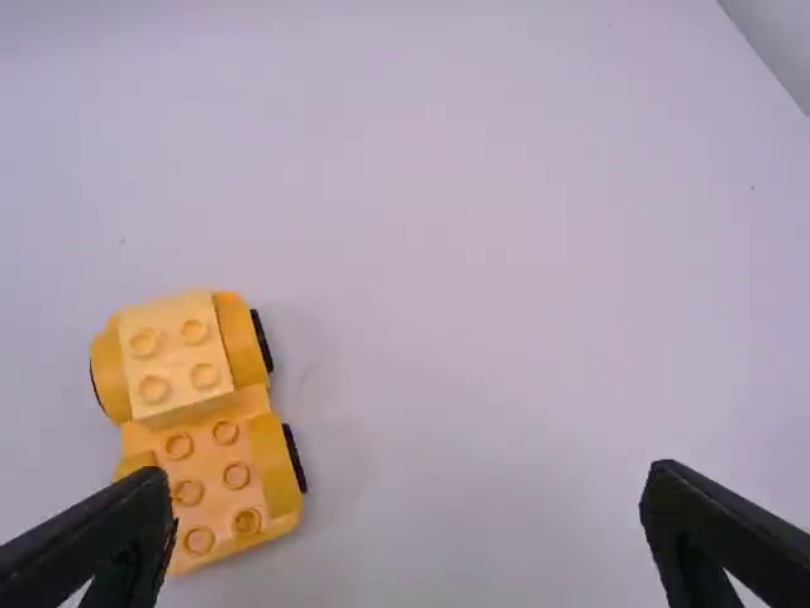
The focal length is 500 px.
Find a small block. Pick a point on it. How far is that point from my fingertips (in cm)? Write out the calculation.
Where the fingertips would meet: at (410, 491), depth: about 9.5 cm
Small block: at (175, 357), depth: about 16.5 cm
Forward = object depth - fingertip depth = 16.5 - 9.5 = 7.0 cm
Right of the fingertips: about -7.8 cm
Down from the fingertips: about -1.9 cm
Total distance = sqrt(forward^2 + right^2 + down^2) = sqrt(7.0^2 + (-7.8)^2 + (-1.9)^2) = 10.7 cm
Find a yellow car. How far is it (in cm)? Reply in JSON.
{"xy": [196, 445], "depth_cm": 17.2}
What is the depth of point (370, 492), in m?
0.196
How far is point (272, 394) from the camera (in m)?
0.204
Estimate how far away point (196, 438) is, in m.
0.172
